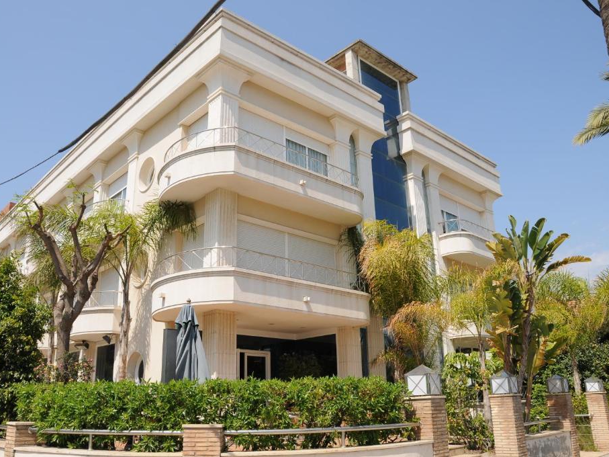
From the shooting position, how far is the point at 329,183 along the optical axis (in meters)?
18.8

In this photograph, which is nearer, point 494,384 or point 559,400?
point 494,384

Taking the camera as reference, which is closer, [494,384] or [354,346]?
[494,384]

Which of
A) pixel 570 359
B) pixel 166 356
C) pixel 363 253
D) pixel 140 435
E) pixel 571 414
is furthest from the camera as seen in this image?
pixel 570 359

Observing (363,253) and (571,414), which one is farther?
(363,253)

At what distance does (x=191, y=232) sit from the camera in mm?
18289

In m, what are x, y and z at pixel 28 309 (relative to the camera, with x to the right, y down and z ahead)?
(-8.04, 2.36, 15.76)

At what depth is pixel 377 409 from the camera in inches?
433

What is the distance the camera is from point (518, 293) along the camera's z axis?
14.9 m

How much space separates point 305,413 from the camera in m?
10.3

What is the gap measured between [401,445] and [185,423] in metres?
4.13

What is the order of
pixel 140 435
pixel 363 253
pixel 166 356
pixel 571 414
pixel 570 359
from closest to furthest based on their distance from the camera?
pixel 140 435, pixel 166 356, pixel 571 414, pixel 363 253, pixel 570 359

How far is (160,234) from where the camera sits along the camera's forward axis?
18948mm

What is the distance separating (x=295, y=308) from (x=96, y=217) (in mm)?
7411

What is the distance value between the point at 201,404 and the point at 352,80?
1560 cm

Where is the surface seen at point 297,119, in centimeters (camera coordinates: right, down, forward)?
(-25, -402, 2027)

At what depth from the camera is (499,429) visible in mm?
12501

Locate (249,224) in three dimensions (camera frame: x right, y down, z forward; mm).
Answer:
(-1818, -124, 18024)

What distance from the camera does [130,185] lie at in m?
21.2

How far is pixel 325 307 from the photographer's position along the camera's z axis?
1727 cm

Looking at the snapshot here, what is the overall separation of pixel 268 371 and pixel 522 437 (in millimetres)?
9398

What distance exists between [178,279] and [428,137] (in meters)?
15.1

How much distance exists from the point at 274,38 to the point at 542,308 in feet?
42.0
